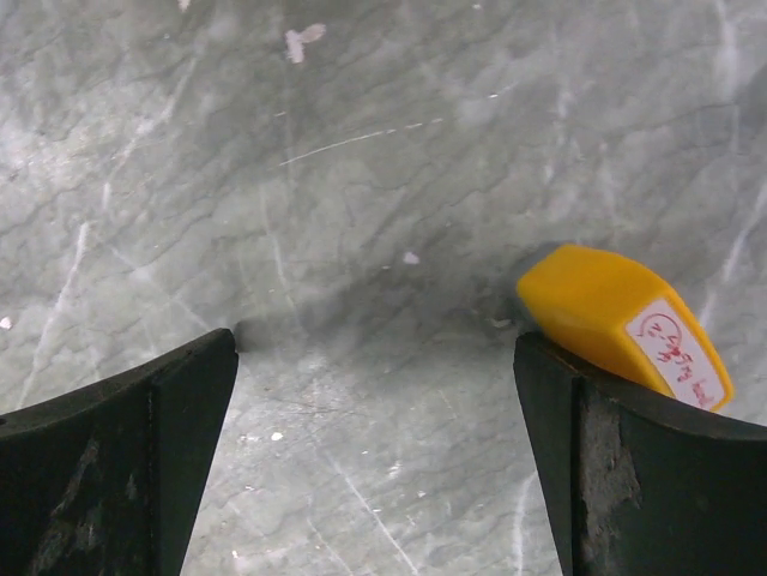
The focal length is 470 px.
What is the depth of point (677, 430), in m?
0.069
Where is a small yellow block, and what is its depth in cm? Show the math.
Pixel: (617, 317)
Edge pixels: (528, 269), (725, 368)
Apparent span = √((725 − 528)² + (368 − 269)²) = 220 px
True span ≈ 5.4 cm
Depth = focal length × true span ÷ apparent span = 470 × 5.4 ÷ 220 = 11.5 cm
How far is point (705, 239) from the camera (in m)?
0.142
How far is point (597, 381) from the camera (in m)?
0.099
